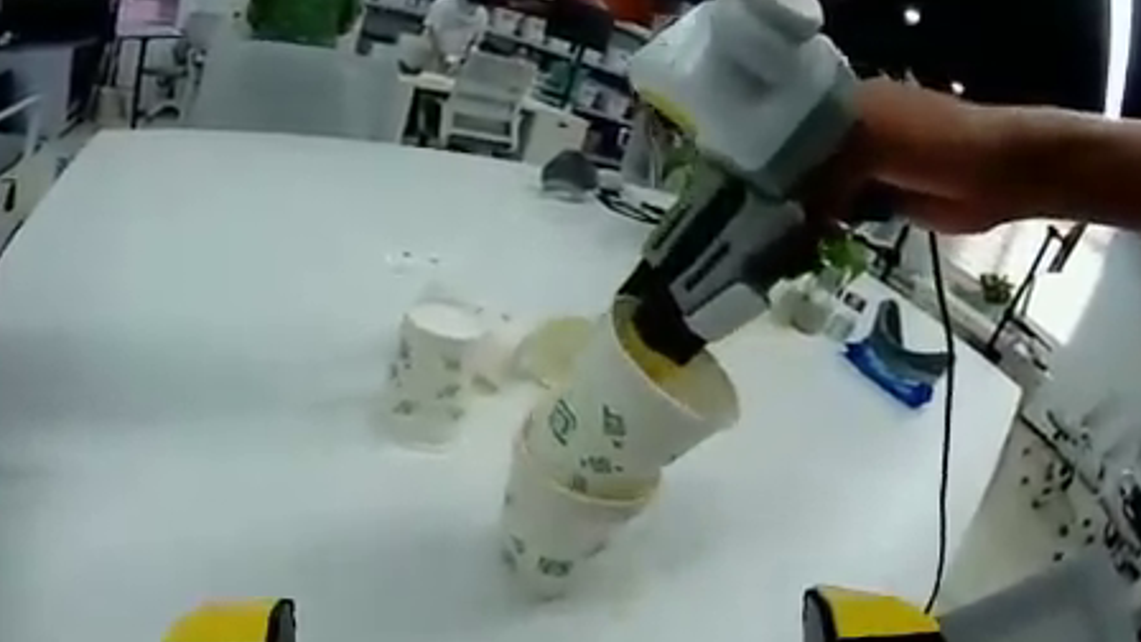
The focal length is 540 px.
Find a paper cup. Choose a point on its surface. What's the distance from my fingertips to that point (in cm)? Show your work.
Where the fingertips would meet: at (535, 560), depth ≈ 12.4 cm
Paper cup: at (609, 429), depth ≈ 22.1 cm
Ahead = object depth - fingertip depth = 22.1 - 12.4 = 9.7 cm
Right of the fingertips ≈ 2.9 cm
Down from the fingertips ≈ -1.8 cm
Total distance = sqrt(ahead^2 + right^2 + down^2) = sqrt(9.7^2 + 2.9^2 + (-1.8)^2) = 10.3 cm
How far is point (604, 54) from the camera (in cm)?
486.3
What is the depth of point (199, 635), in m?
0.075
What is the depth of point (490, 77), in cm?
276.6
